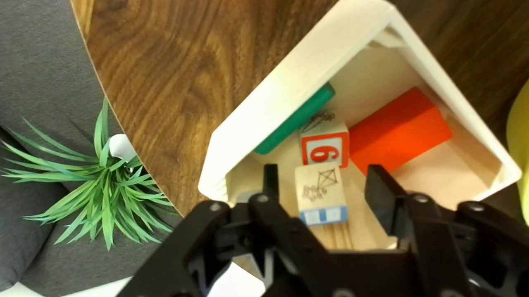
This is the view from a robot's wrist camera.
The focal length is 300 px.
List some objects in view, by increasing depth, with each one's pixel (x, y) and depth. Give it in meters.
1. green block: [313, 105], 0.179 m
2. red block: [410, 125], 0.181 m
3. white wooden box: [370, 54], 0.188 m
4. wooden alphabet block: [320, 192], 0.192 m
5. wooden alphabet block: [325, 137], 0.193 m
6. green potted plant: [113, 193], 0.845 m
7. gray sofa: [48, 79], 0.855 m

